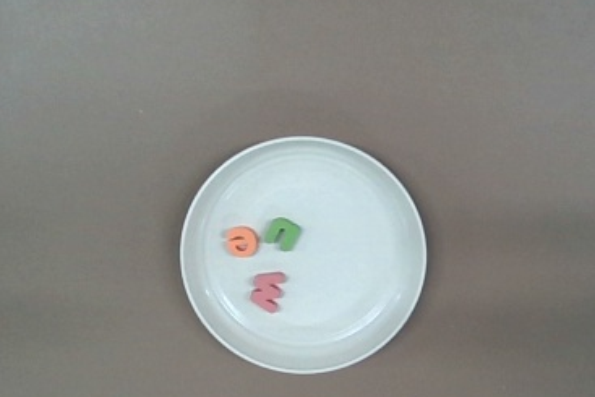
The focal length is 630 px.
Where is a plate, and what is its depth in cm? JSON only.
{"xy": [342, 295], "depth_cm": 53.5}
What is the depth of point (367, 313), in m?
0.54
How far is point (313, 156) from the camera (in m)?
0.50
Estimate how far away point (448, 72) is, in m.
0.50
